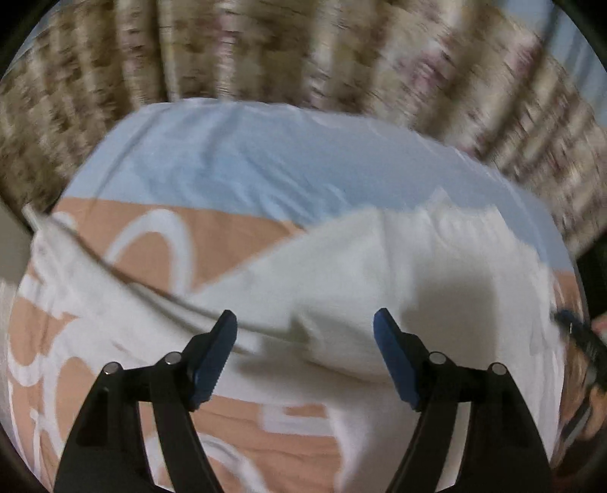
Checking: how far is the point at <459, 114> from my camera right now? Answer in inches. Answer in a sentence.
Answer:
Along the camera's viewing axis, the point at <459, 114> is 18 in out.
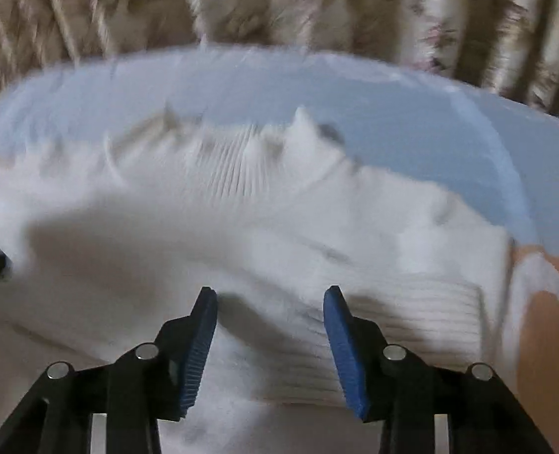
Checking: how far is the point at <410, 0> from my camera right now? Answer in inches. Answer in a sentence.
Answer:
Along the camera's viewing axis, the point at <410, 0> is 14 in out.
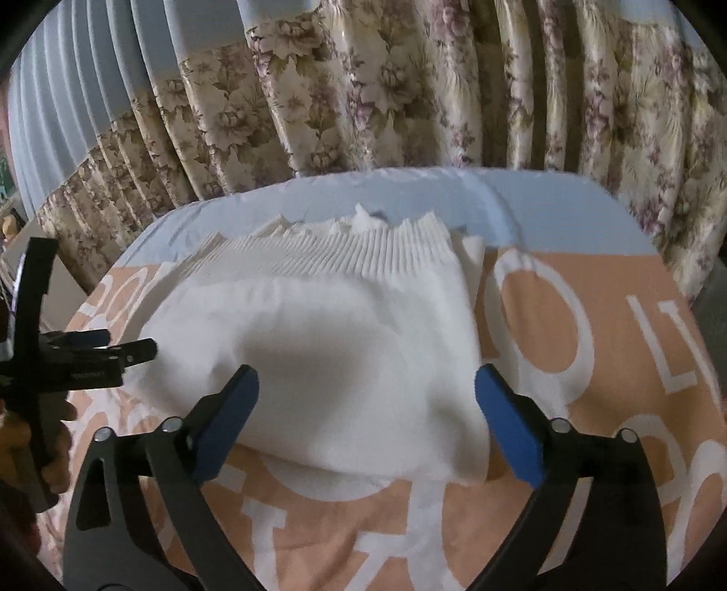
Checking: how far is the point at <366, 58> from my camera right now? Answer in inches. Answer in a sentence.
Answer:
Along the camera's viewing axis, the point at <366, 58> is 17 in out.
